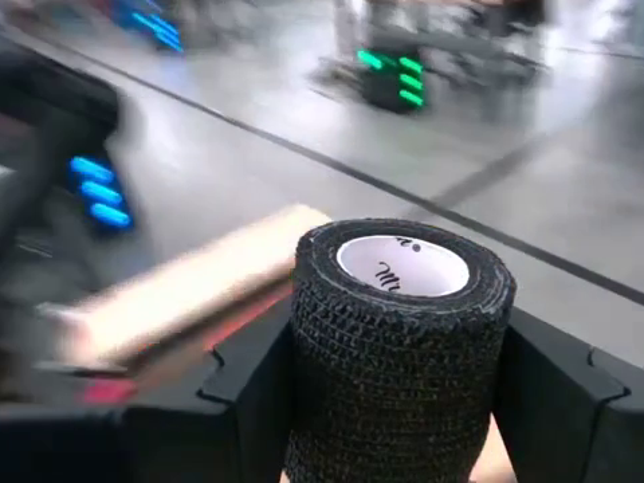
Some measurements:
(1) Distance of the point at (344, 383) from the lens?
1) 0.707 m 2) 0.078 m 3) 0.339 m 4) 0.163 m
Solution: 2) 0.078 m
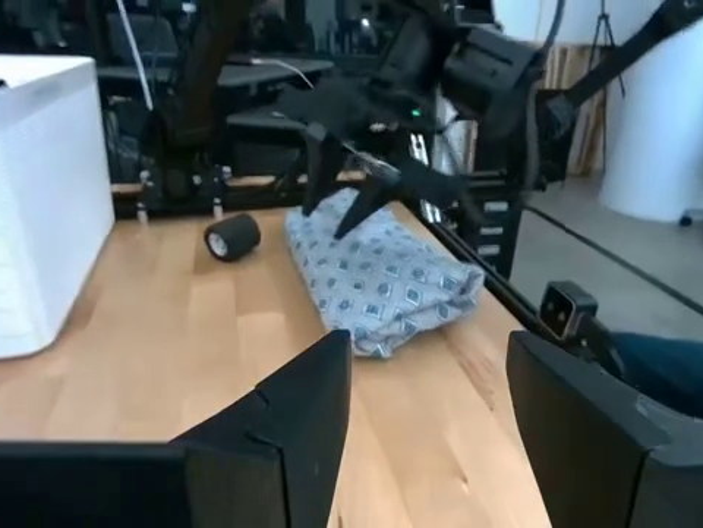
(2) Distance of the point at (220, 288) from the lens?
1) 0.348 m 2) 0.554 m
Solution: 2) 0.554 m
